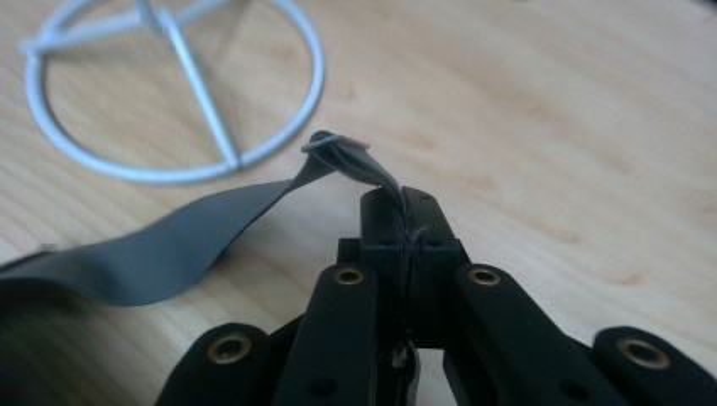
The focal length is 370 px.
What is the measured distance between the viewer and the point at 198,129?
173mm

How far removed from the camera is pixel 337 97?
0.191 m

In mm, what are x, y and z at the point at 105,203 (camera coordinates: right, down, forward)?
(-105, 1, 152)

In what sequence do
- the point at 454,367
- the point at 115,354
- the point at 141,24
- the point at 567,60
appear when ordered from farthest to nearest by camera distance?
the point at 567,60 > the point at 141,24 > the point at 115,354 > the point at 454,367

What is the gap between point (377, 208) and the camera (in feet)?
0.325

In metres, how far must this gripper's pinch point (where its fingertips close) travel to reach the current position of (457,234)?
0.070

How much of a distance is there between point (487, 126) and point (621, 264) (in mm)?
95

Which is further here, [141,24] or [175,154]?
[141,24]

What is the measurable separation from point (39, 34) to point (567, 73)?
0.290 meters

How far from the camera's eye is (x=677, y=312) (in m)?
0.172

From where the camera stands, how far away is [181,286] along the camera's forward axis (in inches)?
5.50

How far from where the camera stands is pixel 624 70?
23.4cm

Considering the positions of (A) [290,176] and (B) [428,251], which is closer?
(B) [428,251]

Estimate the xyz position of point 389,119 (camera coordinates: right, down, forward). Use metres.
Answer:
(0.016, -0.043, 0.191)

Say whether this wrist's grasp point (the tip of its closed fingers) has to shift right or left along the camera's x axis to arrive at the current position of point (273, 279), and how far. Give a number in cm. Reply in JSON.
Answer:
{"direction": "left", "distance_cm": 4.4}

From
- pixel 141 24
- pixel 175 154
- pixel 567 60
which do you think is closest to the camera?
pixel 175 154

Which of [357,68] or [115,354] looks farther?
[357,68]

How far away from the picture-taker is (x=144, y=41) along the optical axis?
0.617 ft

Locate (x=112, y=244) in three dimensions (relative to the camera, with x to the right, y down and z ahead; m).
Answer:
(-0.092, 0.016, 0.137)

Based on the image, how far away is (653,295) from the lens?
17.3 cm

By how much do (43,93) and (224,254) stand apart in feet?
0.379

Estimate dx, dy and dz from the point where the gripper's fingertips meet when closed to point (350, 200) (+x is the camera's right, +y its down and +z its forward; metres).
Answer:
(-0.012, -0.007, 0.057)

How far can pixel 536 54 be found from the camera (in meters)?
0.228

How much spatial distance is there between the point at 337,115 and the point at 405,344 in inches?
5.16

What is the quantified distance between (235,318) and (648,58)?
0.972 feet

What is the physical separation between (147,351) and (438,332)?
11.1cm

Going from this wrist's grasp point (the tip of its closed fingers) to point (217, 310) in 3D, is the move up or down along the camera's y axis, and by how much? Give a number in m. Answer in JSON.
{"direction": "down", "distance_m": 0.035}
